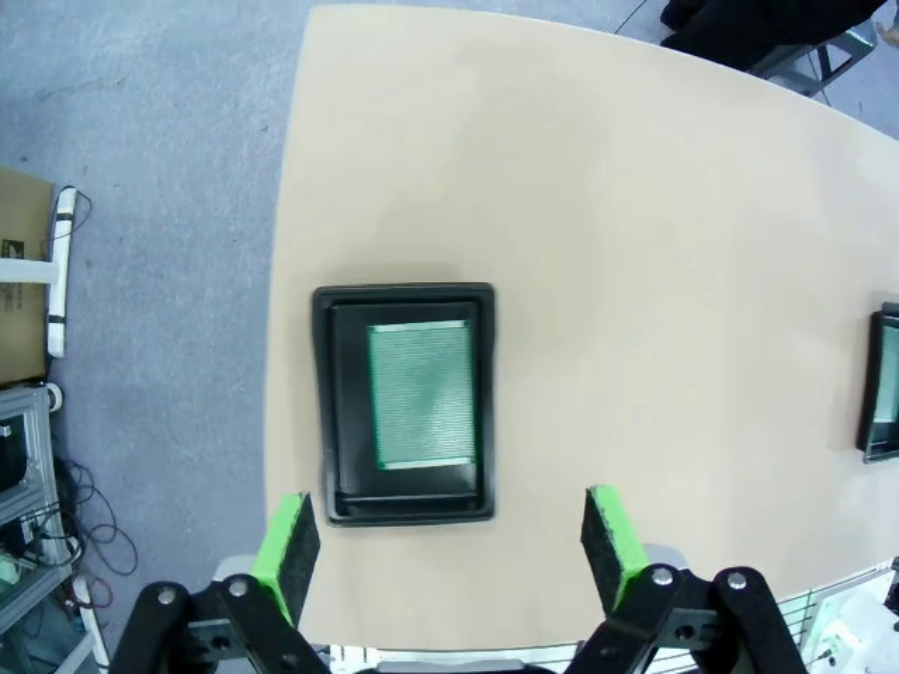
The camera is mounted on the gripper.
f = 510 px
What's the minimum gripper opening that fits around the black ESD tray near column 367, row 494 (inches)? 5.1 in
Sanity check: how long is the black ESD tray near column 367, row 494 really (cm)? 18.7 cm
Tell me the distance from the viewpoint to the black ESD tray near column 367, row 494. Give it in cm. 40.9 cm
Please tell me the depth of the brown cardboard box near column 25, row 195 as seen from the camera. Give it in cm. 100.1 cm
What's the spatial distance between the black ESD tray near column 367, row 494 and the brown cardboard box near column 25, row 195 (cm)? 135.7 cm
